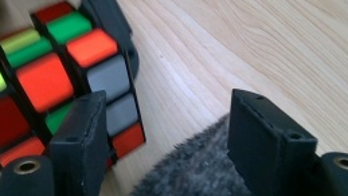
Question: For this image, determine the depth of the cube at (40, 85). A rough figure will do. Say it as you would aloud.
Answer: ten centimetres

